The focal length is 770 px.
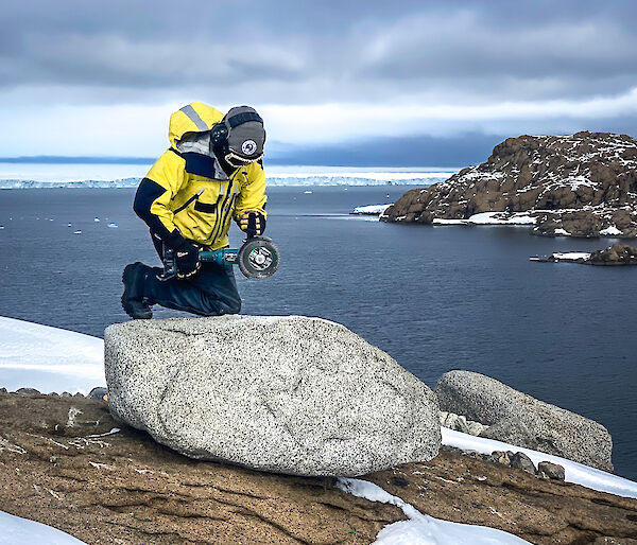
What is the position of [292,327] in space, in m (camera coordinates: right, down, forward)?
(-0.24, 0.51, 7.16)

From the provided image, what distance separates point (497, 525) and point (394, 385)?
1.66 metres

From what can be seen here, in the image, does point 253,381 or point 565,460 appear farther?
point 565,460

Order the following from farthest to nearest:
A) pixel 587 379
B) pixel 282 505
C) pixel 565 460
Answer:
pixel 587 379, pixel 565 460, pixel 282 505

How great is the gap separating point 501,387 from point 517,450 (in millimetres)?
4433

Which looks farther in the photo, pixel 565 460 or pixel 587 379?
pixel 587 379

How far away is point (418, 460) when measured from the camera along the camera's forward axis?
7195 mm

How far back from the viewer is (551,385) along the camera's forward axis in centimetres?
2739

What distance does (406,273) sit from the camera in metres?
59.3

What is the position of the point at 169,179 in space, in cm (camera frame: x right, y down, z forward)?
(-141, -88, 726)

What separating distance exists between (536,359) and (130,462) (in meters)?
27.4

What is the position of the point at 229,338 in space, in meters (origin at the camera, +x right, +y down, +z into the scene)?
(-0.81, 0.61, 6.99)

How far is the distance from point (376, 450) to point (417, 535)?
0.81 m

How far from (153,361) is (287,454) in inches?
56.8

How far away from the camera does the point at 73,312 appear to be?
3991 cm

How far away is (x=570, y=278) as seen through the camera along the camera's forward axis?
5616 cm

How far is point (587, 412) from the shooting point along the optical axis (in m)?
23.7

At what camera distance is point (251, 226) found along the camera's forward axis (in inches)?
310

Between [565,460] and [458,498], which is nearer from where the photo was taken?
[458,498]

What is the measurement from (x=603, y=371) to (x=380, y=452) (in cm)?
2467

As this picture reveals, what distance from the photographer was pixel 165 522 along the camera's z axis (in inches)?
236

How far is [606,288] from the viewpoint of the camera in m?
51.2

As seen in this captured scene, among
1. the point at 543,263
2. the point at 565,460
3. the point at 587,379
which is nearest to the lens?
the point at 565,460
